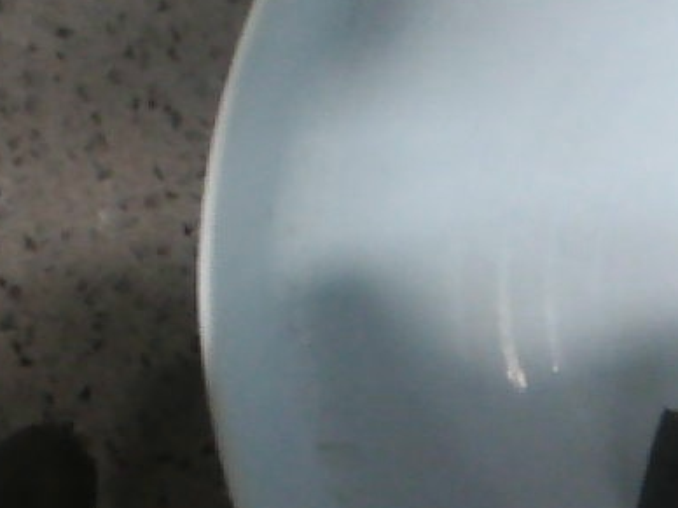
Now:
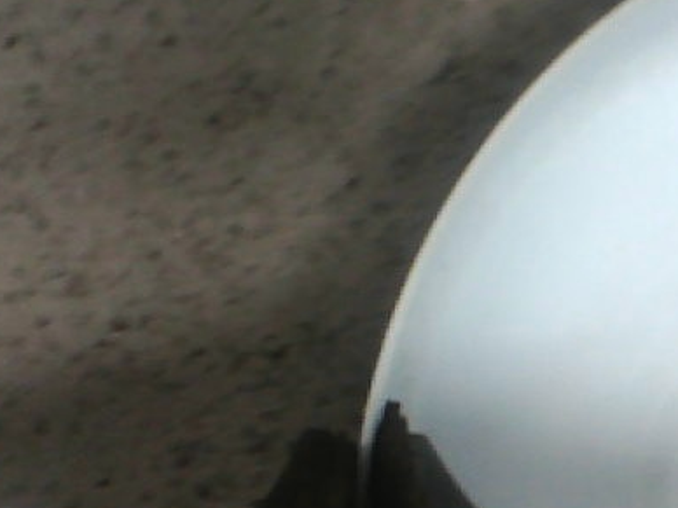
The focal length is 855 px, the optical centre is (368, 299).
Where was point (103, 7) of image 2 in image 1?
out of view
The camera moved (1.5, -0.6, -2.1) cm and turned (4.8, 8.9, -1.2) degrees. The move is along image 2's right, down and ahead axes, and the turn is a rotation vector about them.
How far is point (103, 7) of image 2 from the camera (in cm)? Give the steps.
Same point in image 1: out of view, so can't triangulate
Depth by eye ≈ 14.7 cm
